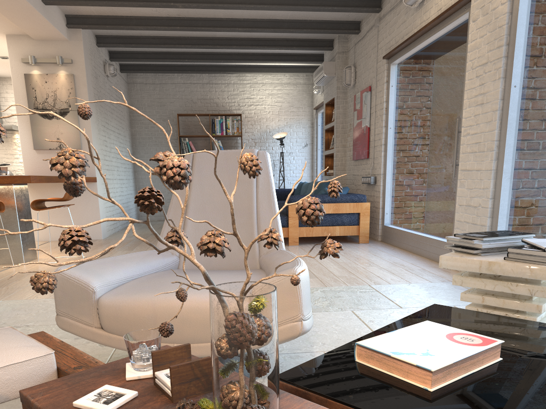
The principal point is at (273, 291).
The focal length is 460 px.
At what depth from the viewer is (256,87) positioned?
9920 millimetres

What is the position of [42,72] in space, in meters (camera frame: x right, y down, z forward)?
(-3.20, -3.04, 6.44)

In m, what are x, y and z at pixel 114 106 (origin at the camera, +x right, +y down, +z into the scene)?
(-2.82, -3.28, 8.27)

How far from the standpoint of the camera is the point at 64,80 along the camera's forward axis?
6.47 m

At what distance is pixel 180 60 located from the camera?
8.15 metres

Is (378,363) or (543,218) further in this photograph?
(543,218)

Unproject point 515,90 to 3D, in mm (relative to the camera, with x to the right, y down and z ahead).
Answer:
(1794, -1488, 3441)

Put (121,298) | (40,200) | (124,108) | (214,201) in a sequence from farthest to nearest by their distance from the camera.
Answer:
(124,108)
(40,200)
(214,201)
(121,298)

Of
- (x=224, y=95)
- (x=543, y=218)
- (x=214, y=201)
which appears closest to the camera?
(x=214, y=201)

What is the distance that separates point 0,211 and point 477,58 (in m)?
4.62

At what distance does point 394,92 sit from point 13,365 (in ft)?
18.9

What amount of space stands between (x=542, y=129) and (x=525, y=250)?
1857mm

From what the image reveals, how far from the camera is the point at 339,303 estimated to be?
323 cm

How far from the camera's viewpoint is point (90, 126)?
667cm

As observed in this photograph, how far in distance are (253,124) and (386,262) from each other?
21.3 feet

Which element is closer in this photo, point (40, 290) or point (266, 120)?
point (40, 290)

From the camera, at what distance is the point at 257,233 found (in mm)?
2299

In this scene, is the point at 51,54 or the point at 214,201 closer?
the point at 214,201

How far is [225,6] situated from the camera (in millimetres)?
5647

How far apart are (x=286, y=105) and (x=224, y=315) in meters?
10.2

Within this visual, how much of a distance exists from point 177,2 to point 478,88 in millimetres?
3815

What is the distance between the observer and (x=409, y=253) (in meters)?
5.31

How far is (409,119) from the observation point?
540 centimetres
